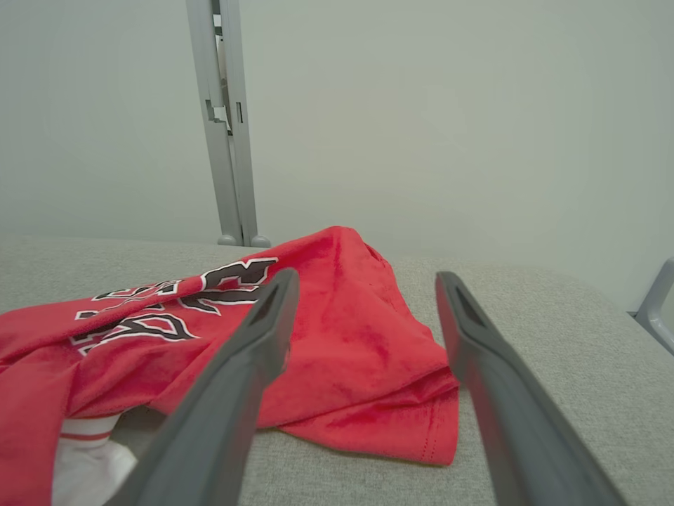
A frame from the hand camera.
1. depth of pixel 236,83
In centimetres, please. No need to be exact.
Pixel 236,83 sits about 61 centimeters away.
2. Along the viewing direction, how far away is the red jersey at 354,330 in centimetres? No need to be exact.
Somewhere near 26 centimeters.
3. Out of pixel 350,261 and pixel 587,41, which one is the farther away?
The farther one is pixel 587,41.
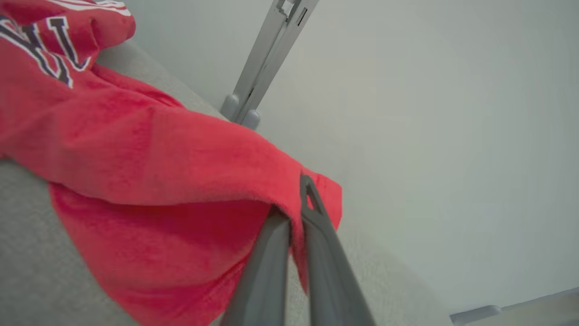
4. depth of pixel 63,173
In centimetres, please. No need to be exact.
Pixel 63,173 sits about 14 centimeters away.
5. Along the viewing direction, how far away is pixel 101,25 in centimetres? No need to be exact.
Somewhere near 22 centimeters.
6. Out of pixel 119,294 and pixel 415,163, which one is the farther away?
The farther one is pixel 415,163.
